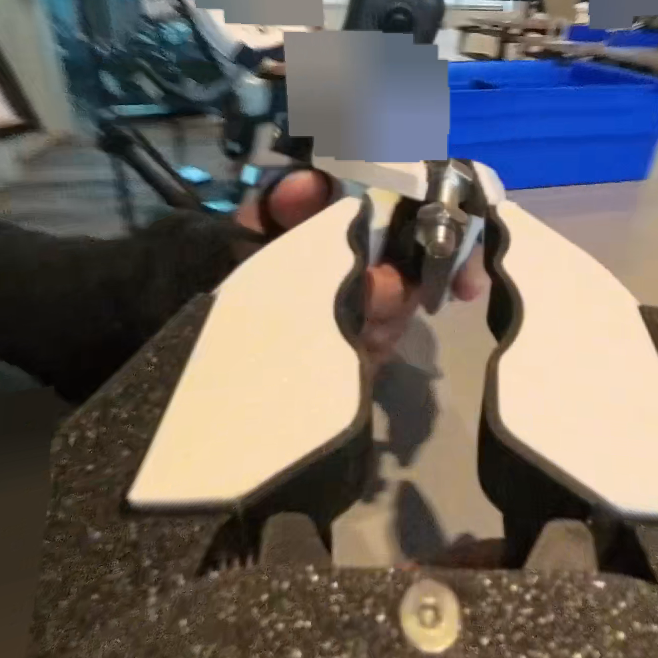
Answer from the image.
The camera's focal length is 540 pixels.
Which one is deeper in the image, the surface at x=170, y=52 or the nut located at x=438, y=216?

the surface at x=170, y=52

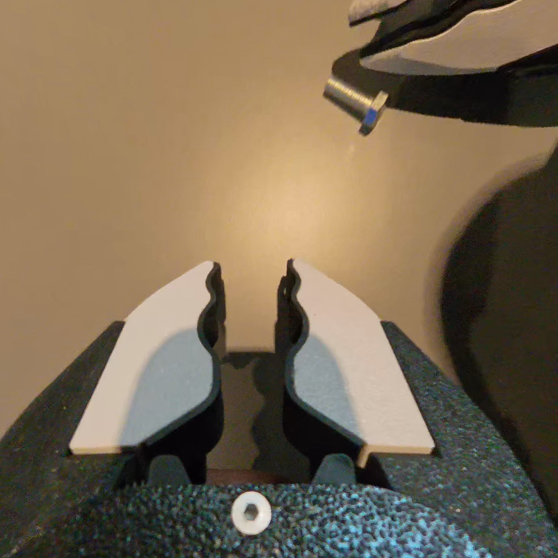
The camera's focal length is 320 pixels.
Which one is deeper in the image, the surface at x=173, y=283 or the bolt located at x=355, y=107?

the bolt located at x=355, y=107

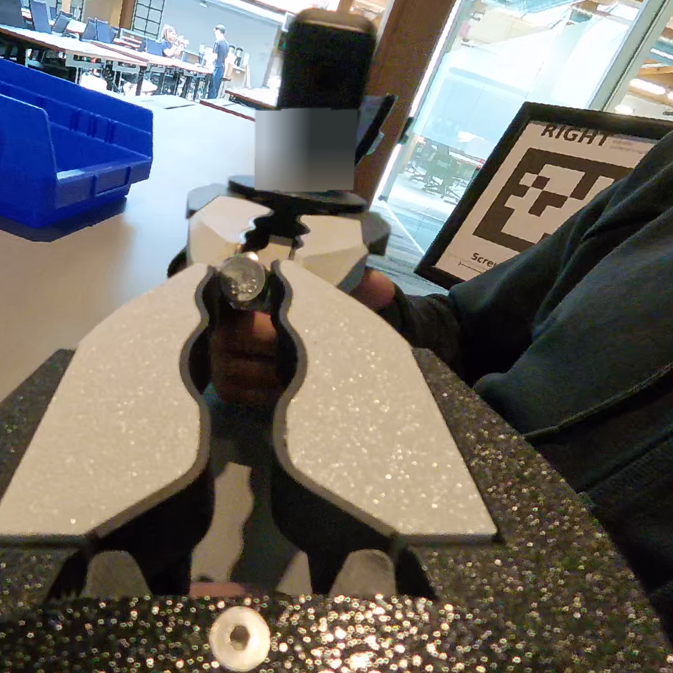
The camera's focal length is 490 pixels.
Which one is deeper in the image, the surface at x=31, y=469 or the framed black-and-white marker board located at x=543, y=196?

the framed black-and-white marker board located at x=543, y=196

